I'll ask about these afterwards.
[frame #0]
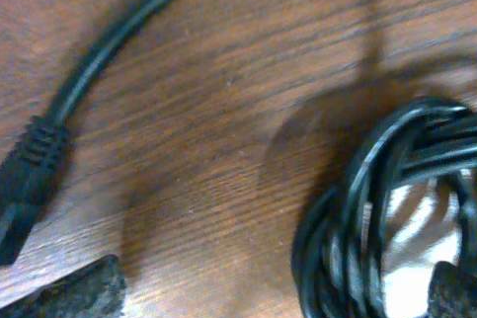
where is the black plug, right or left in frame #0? left
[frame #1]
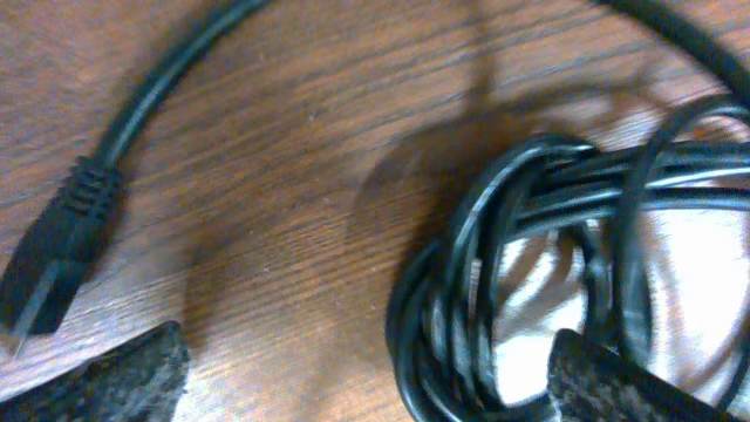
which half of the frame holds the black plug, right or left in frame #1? left
